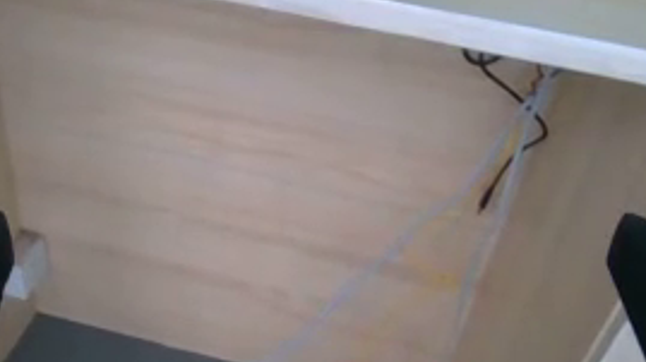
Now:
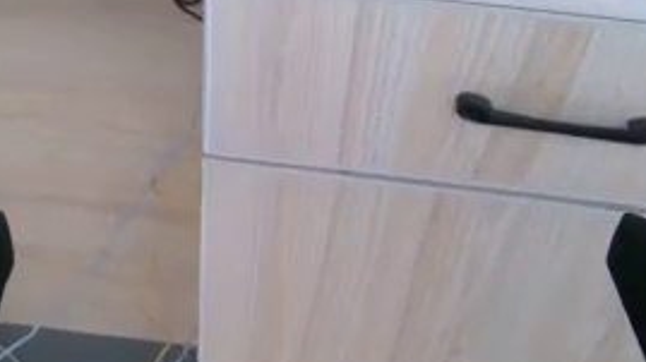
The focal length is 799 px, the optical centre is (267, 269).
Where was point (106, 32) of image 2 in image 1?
[379, 81]
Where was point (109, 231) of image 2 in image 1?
[322, 276]
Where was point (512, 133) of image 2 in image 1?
out of view
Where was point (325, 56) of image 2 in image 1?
out of view
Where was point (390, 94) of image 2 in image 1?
out of view
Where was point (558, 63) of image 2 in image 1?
out of view
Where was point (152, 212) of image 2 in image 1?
[375, 263]
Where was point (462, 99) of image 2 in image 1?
out of view
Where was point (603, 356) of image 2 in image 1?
out of view
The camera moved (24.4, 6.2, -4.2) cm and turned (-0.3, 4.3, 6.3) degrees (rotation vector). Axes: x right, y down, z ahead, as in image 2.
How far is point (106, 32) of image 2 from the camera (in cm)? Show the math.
Match in image 1: (379, 81)
Lens distortion: small
Corrected for the turn = (379, 81) rotated by (0.3, -4.3, -6.3) degrees = (297, 70)
Shift in x = 297 - 106 = 191 px
Pixels from centre = 297 - 267 = 30 px
Depth = (focal length * move right - pixels from centre * move ahead) / shift = (799 * 24.4 - 30 * (-4.2)) / 191 = (19495.6 - (-126)) / 191 = 19621.6 / 191 = 102.7 cm
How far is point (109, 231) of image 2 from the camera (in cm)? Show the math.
Match in image 1: (322, 276)
Lens distortion: small
Corrected for the turn = (322, 276) rotated by (0.3, -4.3, -6.3) degrees = (262, 269)
Shift in x = 262 - 109 = 153 px
Pixels from centre = 262 - 267 = -5 px
Depth = (focal length * move right - pixels from centre * move ahead) / shift = (799 * 24.4 - (-5) * (-4.2)) / 153 = (19495.6 - 21) / 153 = 19474.6 / 153 = 127.3 cm
